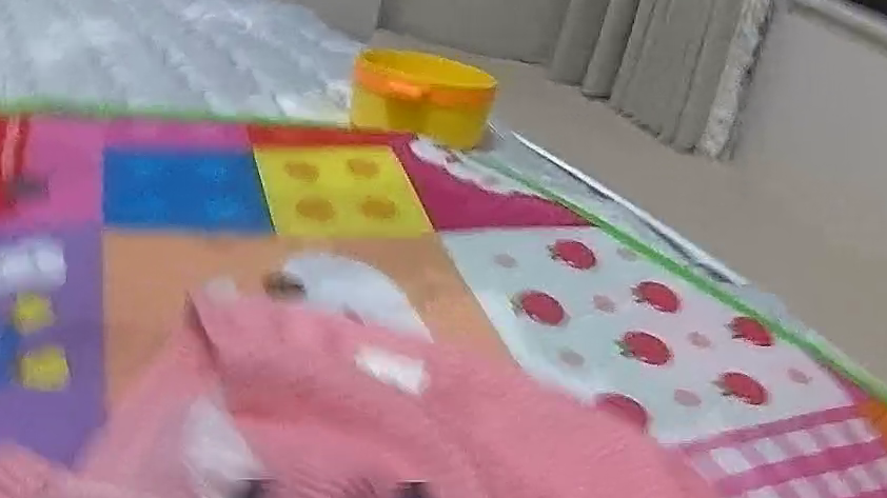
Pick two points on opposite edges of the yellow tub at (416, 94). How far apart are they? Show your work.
Actual size ≈ 11.4 cm
Edges: (353, 81), (489, 111)
Size in pixels = √((489 - 353)² + (111 - 81)²) = 139 px
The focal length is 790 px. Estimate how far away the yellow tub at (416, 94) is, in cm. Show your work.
Distance from the camera = focal length × actual size / size in pixels = 790 × 11.4 / 139 = 64.8 cm
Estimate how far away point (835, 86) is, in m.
1.153
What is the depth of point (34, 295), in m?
0.357
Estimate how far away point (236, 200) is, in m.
0.470
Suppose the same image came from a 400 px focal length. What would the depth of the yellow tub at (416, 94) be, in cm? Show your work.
Distance from the camera = focal length × actual size / size in pixels = 400 × 11.4 / 139 = 32.8 cm
